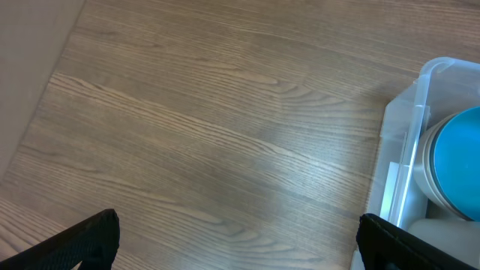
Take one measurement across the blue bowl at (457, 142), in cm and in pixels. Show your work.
Physical size ≈ 13.0 cm
Opposite edges: (456, 115), (456, 208)
Size in the image = 208 - 115 = 93 px
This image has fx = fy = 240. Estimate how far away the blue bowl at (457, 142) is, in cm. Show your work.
Depth = focal length * physical size / size in the image = 240 * 13.0 / 93 = 33.5 cm
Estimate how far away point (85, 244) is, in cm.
7.5
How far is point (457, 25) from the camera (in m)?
0.459
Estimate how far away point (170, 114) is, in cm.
48.5
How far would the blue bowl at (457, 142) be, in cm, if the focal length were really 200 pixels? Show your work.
Depth = focal length * physical size / size in the image = 200 * 13.0 / 93 = 28.0 cm
